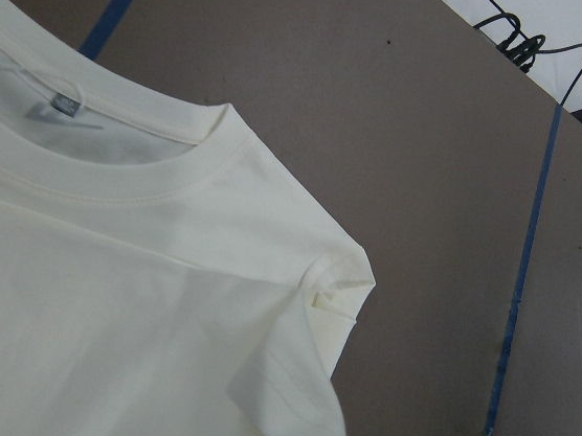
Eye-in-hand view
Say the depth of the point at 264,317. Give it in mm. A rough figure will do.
316 millimetres
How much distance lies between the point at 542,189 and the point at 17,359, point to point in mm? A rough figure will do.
463 millimetres
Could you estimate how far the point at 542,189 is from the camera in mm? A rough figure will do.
480 millimetres
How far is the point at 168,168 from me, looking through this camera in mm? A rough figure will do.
303 millimetres
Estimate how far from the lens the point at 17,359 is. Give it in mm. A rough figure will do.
249 millimetres
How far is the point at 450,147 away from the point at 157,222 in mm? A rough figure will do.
264 millimetres
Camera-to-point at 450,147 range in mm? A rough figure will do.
425 millimetres
